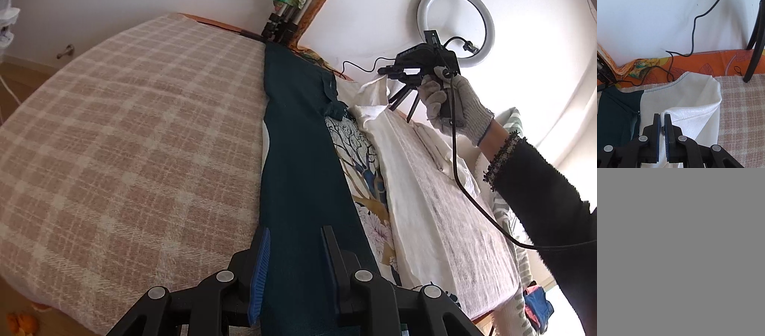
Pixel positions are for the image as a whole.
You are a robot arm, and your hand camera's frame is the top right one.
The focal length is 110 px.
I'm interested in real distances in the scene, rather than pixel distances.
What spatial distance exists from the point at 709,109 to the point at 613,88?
254mm

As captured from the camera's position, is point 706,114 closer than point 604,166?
No

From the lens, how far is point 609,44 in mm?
233

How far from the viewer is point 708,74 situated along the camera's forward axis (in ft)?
0.775

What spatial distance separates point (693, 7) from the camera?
17.0 cm

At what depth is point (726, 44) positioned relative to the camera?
0.803 ft

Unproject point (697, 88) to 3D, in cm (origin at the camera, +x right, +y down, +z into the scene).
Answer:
(3.1, 0.9, 20.9)

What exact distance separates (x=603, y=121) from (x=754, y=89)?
0.352m

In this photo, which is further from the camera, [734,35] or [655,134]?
[734,35]

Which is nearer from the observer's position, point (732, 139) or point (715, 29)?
point (732, 139)

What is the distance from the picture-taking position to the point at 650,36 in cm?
22.8

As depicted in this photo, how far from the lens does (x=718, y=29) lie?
212mm

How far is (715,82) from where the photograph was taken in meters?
0.199

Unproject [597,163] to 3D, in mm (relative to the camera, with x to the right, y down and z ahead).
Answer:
(-48, 49, 40)

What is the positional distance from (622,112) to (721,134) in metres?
0.209

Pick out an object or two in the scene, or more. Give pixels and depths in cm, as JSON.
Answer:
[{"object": "teal garment", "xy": [615, 113], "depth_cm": 22.0}, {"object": "white garment", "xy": [695, 103], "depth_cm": 19.8}, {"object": "blanket", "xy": [749, 106], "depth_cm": 17.5}]

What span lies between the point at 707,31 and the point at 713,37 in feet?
0.075

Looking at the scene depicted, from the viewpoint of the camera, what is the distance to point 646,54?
0.913 ft
